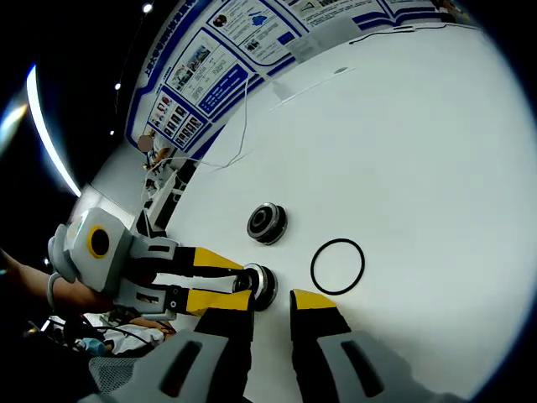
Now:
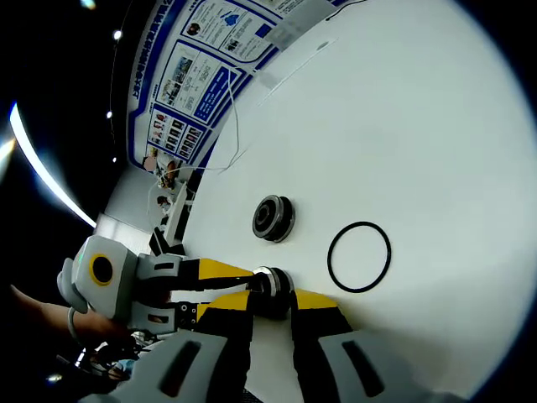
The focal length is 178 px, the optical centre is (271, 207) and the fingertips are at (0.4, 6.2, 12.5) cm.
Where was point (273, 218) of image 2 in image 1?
[268, 223]
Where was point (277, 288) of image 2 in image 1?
[264, 284]
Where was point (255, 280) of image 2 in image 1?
[244, 273]
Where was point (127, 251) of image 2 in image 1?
[124, 228]
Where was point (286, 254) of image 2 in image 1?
[275, 256]
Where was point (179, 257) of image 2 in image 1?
[175, 242]
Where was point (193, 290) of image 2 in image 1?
[182, 275]
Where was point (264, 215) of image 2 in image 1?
[260, 219]
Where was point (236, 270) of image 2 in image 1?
[228, 263]
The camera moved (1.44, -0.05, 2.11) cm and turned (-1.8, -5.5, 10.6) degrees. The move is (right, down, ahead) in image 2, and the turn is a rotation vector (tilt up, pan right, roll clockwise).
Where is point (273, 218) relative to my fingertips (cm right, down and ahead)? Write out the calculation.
In image 1: (268, 223)
Lens distortion: small
Without the rotation = (268, 223) rotated by (1.8, 5.5, -10.6) degrees = (287, 216)
Disparity in x = 287 − 273 = 14 px
Pixels from centre = 287 − 271 = 16 px
Depth = (focal length × move right − pixels from centre × move ahead) / disparity = (178 × 1.44 − 16 × 2.11) / 14 = (256.32 − 33.76) / 14 = 222.56 / 14 = 15.9 cm
Right of the camera = (x − centre x) × depth / focal length = (273 − 271) × 15.9 / 178 = 0.2 cm
Down from the camera = (y − centre y) × depth / focal length = (218 − 207) × 15.9 / 178 = 1.0 cm
Offset = (right, down, depth) − fingertips = (0.2, 1.0, 15.9) − (0.4, 6.2, 12.5) = (-0.2, -5.2, 3.4) cm
Is that point where the fingertips would close? no
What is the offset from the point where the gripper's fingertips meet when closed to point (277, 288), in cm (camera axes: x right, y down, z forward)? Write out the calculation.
In image 1: (264, 284)
Lens distortion: small
Without the rotation = (264, 284) rotated by (1.8, 5.5, -10.6) degrees = (295, 276)
Disparity in x = 295 − 277 = 18 px
Pixels from centre = 295 − 271 = 24 px
Depth = (focal length × move right − pixels from centre × move ahead) / disparity = (178 × 1.44 − 24 × 2.11) / 18 = (256.32 − 50.64) / 18 = 205.68 / 18 = 11.4 cm
Right of the camera ≈ 0.4 cm
Down from the camera ≈ 5.5 cm
Offset = (right, down, depth) − fingertips = (0.4, 5.5, 11.4) − (0.4, 6.2, 12.5) = (0.0, -0.7, -1.1) cm
Is that point where the fingertips would close? yes
